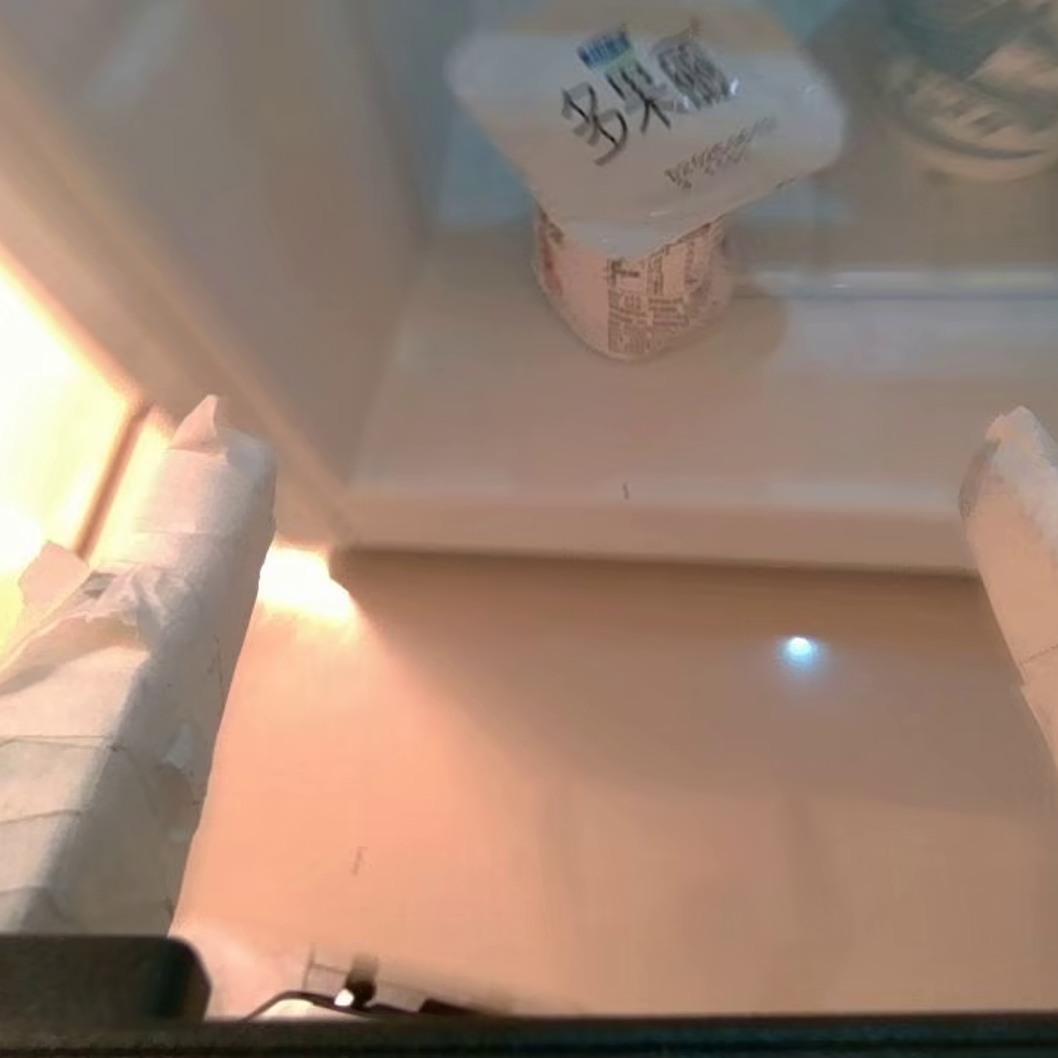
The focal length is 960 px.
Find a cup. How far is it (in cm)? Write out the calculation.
Position in the image: (637, 287)
Endpoints: (539, 284), (730, 295)
Apparent span = sqrt((730 - 539)^2 + (295 - 284)^2) = 191 px
Actual span: about 4.8 cm
Depth = focal length * actual span / apparent span = 960 * 4.8 / 191 = 24.1 cm
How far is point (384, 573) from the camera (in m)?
0.29
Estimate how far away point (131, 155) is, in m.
0.15
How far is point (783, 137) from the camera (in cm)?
19.8
